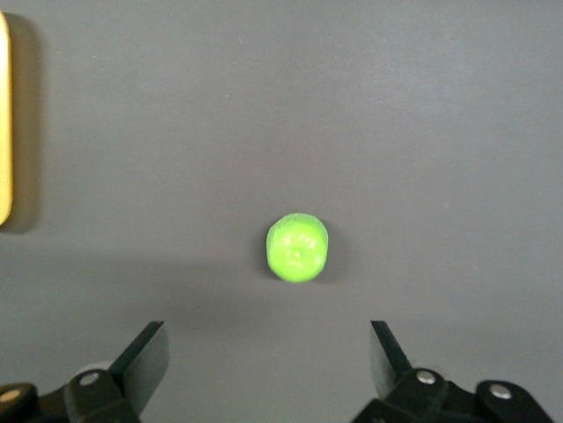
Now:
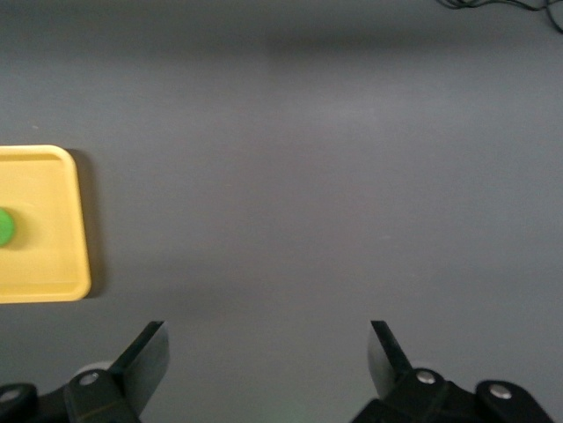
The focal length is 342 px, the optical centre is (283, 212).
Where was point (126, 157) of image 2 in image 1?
[86, 34]
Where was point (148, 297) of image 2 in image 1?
[92, 242]
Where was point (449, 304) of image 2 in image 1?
[522, 318]
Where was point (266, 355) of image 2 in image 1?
[245, 352]
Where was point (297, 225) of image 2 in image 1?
[317, 167]
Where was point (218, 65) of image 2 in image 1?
out of view
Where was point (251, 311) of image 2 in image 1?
[233, 284]
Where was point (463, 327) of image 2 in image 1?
[538, 356]
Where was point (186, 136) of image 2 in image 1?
[174, 13]
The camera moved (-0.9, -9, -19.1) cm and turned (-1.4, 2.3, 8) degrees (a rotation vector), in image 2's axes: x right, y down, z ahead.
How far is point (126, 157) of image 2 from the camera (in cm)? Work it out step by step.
Same point in image 1: (86, 34)
Lens distortion: small
With the camera's turn undone = (86, 34) rotated by (1.4, -2.3, -8) degrees = (40, 50)
Parallax in y = 50 − 157 = -107 px
Pixels from centre = 50 − 212 = -162 px
Depth = (focal length × move down − pixels from centre × move ahead) ÷ parallax = (342 × (-9) − (-162) × (-19.1)) ÷ (-107) = (-3078 − 3094.2) ÷ (-107) = -6172.2 ÷ (-107) = 57.7 cm
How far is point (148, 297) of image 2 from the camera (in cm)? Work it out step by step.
Same point in image 1: (92, 242)
Lens distortion: small
With the camera's turn undone = (92, 242) rotated by (1.4, -2.3, -8) degrees = (80, 262)
Parallax in x = 80 − 148 = -68 px
Pixels from centre = 80 − 283 = -203 px
Depth = (focal length × move right − pixels from centre × move ahead) ÷ parallax = (342 × (-0.9) − (-203) × (-19.1)) ÷ (-68) = (-307.8 − 3877.3) ÷ (-68) = -4185.1 ÷ (-68) = 61.5 cm
